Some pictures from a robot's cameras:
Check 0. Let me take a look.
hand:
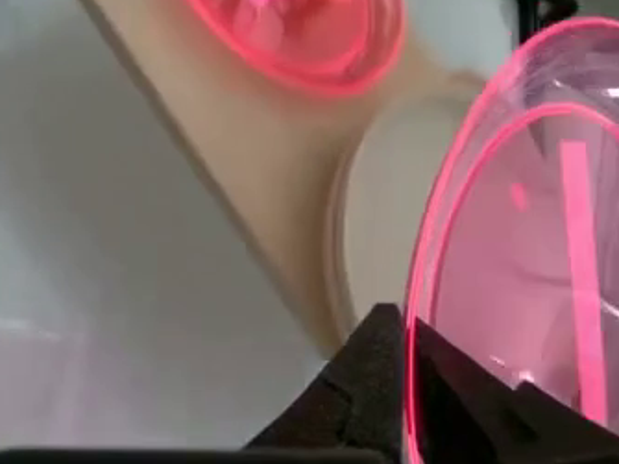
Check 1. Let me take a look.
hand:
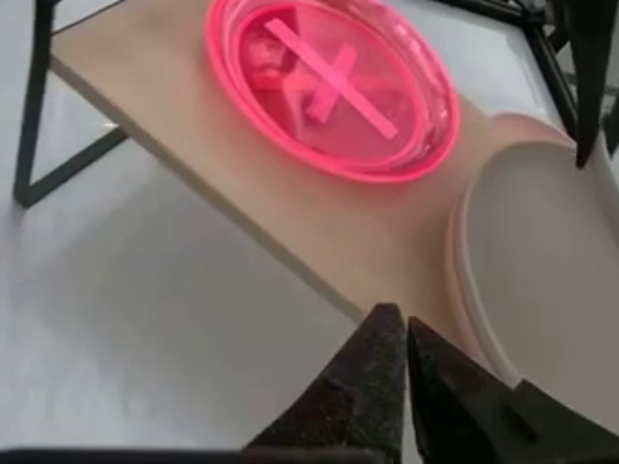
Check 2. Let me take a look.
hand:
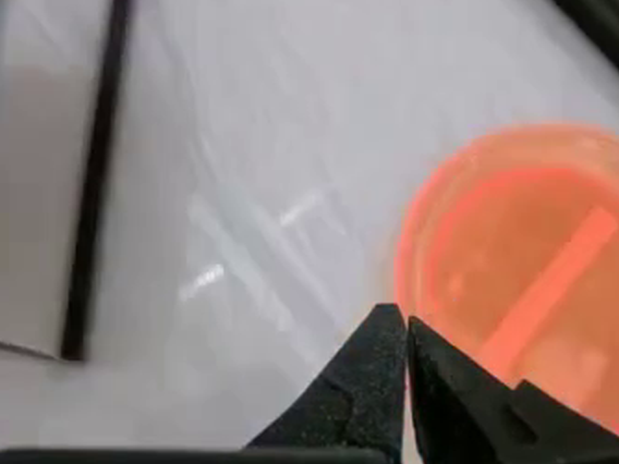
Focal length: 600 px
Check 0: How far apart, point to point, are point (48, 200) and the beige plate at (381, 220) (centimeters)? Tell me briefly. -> ~20.7 cm
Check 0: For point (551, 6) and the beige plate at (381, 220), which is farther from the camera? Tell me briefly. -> Farther: point (551, 6)
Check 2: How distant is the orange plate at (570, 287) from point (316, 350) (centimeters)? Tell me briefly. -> Approximately 11.9 cm.
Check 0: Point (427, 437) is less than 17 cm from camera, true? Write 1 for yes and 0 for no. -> 1
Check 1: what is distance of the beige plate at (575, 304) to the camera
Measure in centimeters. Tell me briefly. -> The beige plate at (575, 304) sits about 31.4 cm away.
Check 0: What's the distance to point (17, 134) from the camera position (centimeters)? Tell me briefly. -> Approximately 37.0 cm.
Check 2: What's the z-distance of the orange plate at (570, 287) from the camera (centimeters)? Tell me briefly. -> It's 26.5 cm away.
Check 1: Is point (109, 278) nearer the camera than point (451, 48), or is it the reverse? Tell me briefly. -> The nearer one is point (109, 278).
